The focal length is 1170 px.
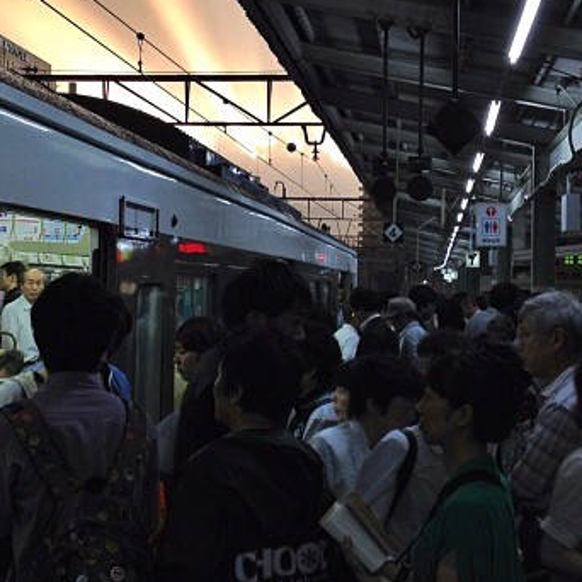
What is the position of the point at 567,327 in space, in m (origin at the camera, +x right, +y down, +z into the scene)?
(0.96, 0.13, 4.18)

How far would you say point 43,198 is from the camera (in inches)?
144

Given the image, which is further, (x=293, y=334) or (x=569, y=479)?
(x=293, y=334)

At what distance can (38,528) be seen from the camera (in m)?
2.58

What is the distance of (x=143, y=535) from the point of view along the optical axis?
265 cm

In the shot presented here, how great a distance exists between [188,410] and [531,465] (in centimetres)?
100

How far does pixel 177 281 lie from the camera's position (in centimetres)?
585

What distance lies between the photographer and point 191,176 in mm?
6241

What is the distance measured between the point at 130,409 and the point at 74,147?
149 cm

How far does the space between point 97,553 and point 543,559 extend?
4.29 ft

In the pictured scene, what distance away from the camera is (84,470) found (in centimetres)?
266

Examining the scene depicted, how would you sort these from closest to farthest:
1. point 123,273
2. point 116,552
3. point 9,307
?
point 116,552 → point 123,273 → point 9,307

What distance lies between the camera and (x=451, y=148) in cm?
976

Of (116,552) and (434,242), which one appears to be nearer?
(116,552)

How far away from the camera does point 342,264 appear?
17.3 metres

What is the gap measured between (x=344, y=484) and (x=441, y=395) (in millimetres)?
733

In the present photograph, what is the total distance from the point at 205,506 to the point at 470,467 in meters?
0.61

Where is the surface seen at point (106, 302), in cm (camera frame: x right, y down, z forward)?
(-45, 3, 281)

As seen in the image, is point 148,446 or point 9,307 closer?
point 148,446

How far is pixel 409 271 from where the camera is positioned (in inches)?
1673

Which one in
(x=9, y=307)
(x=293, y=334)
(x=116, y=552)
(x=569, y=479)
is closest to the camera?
(x=116, y=552)

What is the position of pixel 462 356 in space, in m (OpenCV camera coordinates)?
(0.40, 0.15, 2.80)

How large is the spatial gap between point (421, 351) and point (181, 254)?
1.28 meters
